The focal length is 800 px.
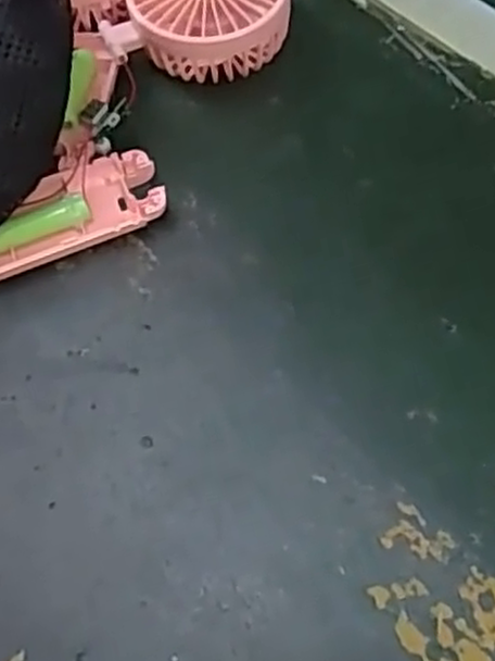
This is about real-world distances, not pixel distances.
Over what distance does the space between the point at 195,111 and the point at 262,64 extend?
48mm

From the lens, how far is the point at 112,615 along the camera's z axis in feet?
1.077

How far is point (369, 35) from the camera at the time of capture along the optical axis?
44.1 centimetres

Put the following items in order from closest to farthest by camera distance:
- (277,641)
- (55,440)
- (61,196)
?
1. (277,641)
2. (55,440)
3. (61,196)

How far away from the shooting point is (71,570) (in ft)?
1.105

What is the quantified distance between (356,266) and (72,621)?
193 mm

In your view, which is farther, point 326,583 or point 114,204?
point 114,204

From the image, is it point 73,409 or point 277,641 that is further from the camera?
point 73,409

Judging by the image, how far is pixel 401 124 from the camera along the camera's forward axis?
41.5cm

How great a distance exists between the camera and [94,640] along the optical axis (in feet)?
1.066

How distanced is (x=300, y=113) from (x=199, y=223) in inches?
3.43

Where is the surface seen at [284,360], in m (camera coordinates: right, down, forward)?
(0.017, 0.013, 0.366)

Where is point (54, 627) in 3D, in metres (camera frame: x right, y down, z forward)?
(-0.073, 0.113, 0.328)

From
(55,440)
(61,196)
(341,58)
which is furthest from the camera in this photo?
(341,58)

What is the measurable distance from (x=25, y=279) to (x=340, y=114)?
0.183m

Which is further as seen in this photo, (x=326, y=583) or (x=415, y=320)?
(x=415, y=320)

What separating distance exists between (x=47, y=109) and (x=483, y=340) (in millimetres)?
218

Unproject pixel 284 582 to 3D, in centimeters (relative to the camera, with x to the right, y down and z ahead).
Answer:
(1.6, 9.8, 32.8)

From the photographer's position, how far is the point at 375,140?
0.413m

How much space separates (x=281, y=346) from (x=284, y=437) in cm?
4.2

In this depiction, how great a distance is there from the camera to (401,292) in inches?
14.78

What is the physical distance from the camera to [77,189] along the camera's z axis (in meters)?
0.401

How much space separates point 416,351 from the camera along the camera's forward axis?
362 millimetres
